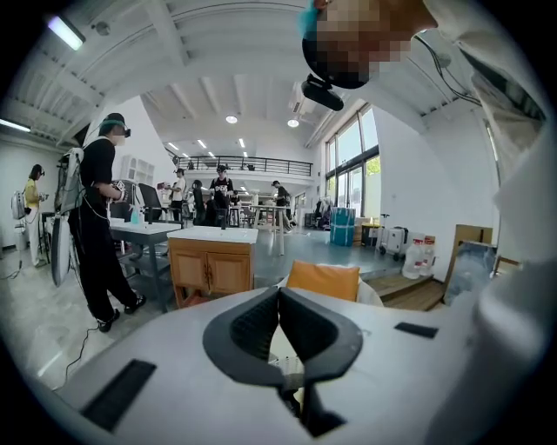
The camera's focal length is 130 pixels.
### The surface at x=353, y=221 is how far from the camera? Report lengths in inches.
116.8 in

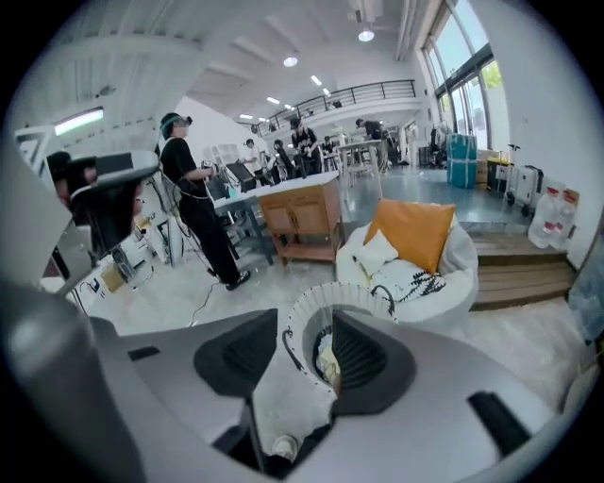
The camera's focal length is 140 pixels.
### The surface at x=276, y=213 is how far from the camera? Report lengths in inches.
46.7 in

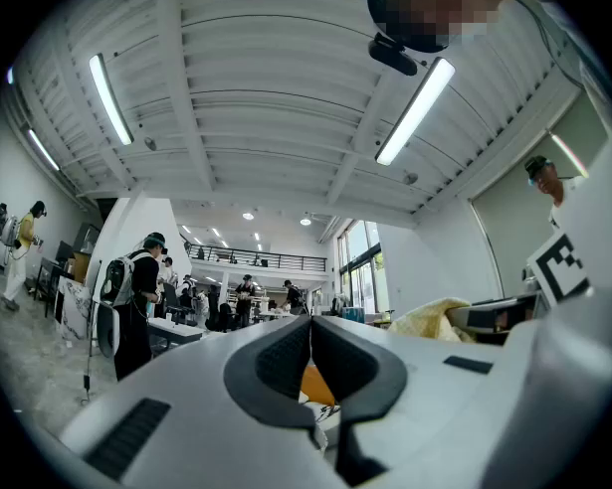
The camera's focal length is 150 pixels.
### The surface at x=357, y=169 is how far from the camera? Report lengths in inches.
77.0 in

